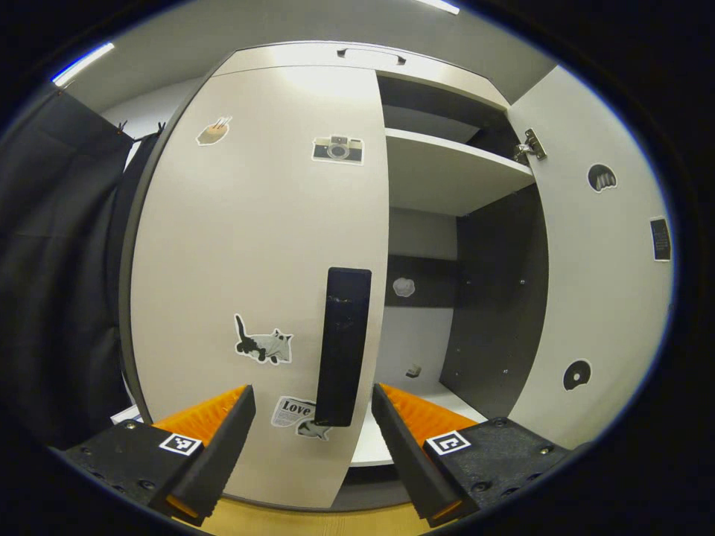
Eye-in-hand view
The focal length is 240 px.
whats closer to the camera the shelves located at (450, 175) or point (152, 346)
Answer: Point (152, 346).
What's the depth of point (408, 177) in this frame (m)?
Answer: 0.358 m.
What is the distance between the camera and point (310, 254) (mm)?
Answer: 195 mm.
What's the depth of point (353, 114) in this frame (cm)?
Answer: 21.6 cm.
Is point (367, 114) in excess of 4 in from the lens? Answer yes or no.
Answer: Yes.
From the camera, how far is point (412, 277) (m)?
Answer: 0.501 m.
